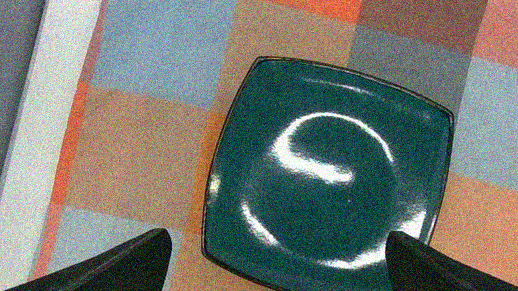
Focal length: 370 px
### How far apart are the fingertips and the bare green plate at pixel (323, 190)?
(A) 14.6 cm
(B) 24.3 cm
A

